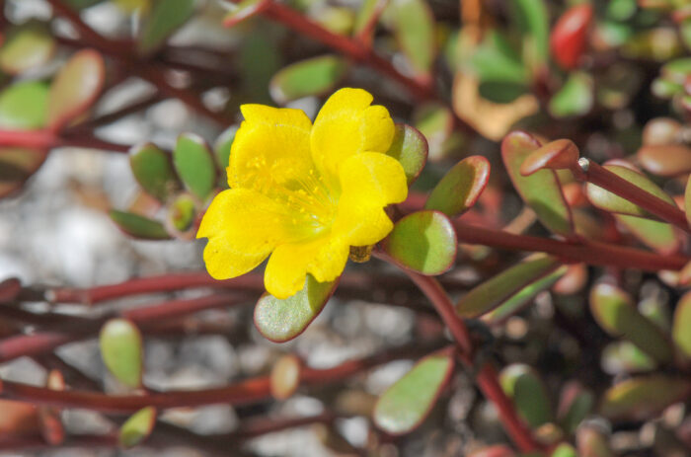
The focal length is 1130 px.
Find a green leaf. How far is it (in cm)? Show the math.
Position in the image: (536, 184)
Edge pixels: (507, 135), (567, 235)
Span in pixels = sqrt((567 - 507)^2 + (235 - 135)^2) = 117 px
Real span: about 1.5 cm
Depth = focal length * real span / span in pixels = 1130 * 1.5 / 117 = 14.5 cm
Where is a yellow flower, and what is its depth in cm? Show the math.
Position in the image: (303, 191)
Edge pixels: (214, 276), (386, 111)
Span in pixels = sqrt((386 - 214)^2 + (276 - 111)^2) = 238 px
Real span: about 3.0 cm
Depth = focal length * real span / span in pixels = 1130 * 3.0 / 238 = 14.2 cm
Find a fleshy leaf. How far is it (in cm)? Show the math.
Position in the image: (508, 286)
Edge pixels: (456, 312), (558, 263)
Span in pixels = sqrt((558 - 456)^2 + (312 - 263)^2) = 113 px
Real span: about 1.5 cm
Depth = focal length * real span / span in pixels = 1130 * 1.5 / 113 = 15.0 cm
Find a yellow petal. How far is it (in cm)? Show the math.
Position in the image: (242, 231)
Edge pixels: (204, 262), (276, 204)
Span in pixels = sqrt((276 - 204)^2 + (262 - 204)^2) = 92 px
Real span: about 1.1 cm
Depth = focal length * real span / span in pixels = 1130 * 1.1 / 92 = 13.5 cm
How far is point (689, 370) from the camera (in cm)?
17.6
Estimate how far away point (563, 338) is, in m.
0.213
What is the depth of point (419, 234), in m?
0.134
